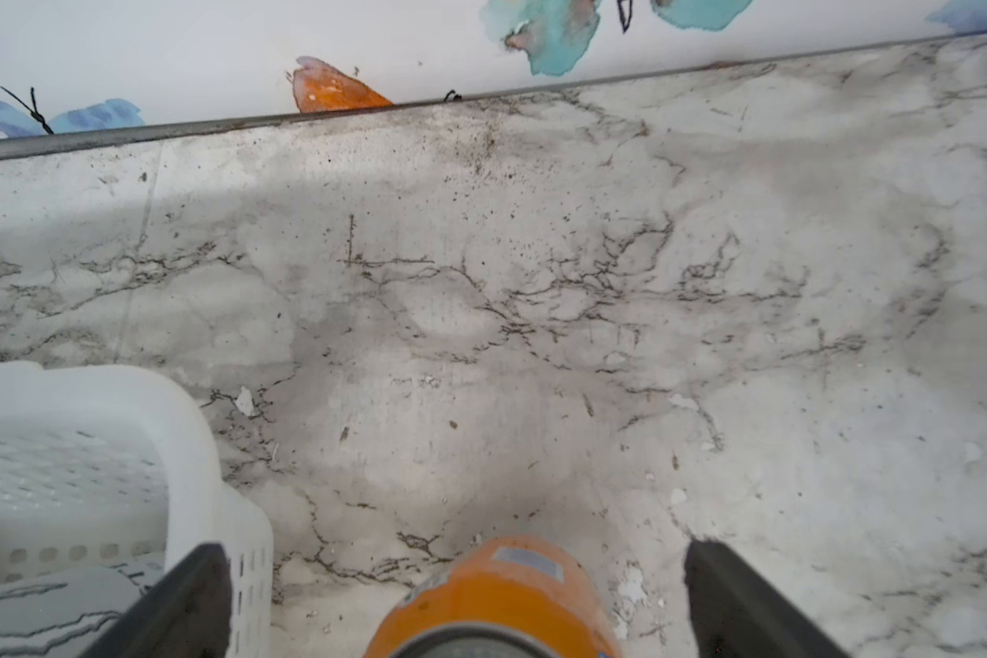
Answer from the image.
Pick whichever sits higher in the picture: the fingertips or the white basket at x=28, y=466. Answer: the white basket at x=28, y=466
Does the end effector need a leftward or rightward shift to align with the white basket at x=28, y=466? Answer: left
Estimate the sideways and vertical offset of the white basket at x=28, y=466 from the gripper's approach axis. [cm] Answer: left by 14.5, down by 4.8
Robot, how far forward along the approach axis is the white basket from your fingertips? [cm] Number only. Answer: 7.2
